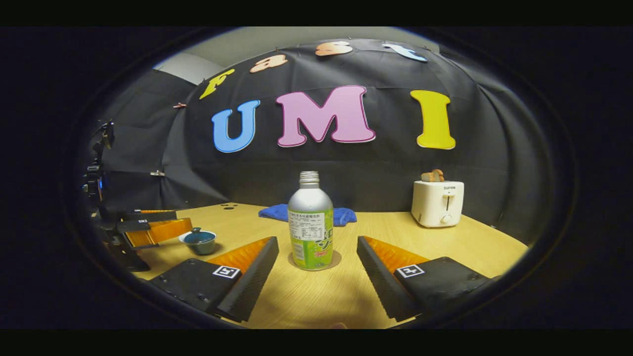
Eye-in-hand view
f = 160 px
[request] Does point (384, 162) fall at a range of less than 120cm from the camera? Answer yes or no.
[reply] yes
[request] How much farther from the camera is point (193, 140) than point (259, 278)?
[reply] 57.6cm.
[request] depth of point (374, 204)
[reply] Its depth is about 60.9cm.
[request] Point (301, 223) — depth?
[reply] Close to 22.9cm.
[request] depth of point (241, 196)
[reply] I'd say 73.2cm.
